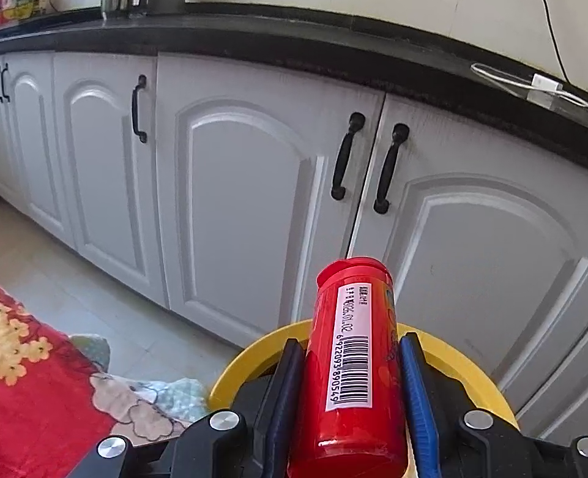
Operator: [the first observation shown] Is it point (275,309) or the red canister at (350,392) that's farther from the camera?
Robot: point (275,309)
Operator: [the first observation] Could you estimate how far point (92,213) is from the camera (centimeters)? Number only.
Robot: 88
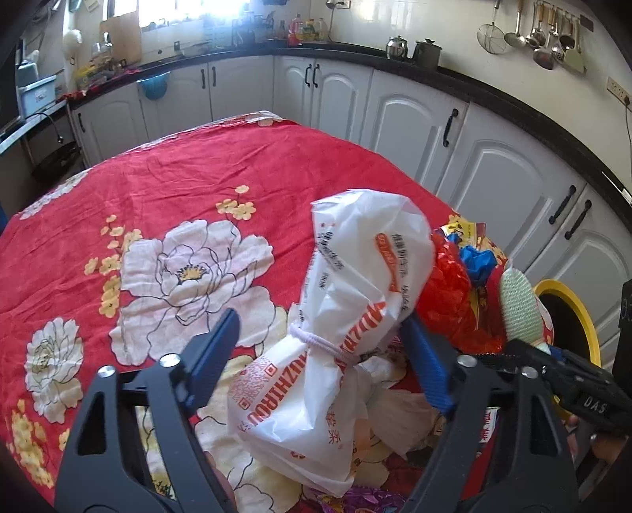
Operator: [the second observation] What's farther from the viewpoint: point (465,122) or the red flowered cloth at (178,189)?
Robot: point (465,122)
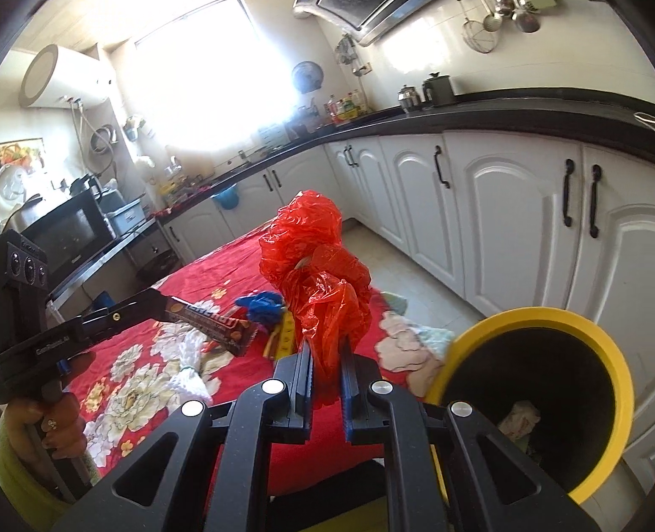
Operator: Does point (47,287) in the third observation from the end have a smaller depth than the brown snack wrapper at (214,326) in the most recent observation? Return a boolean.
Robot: False
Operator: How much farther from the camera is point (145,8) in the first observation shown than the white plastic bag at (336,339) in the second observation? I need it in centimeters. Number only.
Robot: 87
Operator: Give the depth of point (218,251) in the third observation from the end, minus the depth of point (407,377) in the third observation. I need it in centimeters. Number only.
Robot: 48
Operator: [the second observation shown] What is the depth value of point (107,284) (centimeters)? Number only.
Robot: 17
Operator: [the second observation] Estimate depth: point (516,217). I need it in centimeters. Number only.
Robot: 50
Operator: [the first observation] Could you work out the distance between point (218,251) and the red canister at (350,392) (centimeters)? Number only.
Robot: 63
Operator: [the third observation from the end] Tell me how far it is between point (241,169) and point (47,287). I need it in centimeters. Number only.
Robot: 86
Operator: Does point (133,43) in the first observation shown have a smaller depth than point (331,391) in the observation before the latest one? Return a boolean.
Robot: False
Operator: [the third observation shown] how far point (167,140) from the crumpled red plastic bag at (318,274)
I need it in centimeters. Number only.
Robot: 242
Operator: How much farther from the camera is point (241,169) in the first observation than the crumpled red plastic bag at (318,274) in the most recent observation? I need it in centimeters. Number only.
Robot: 45
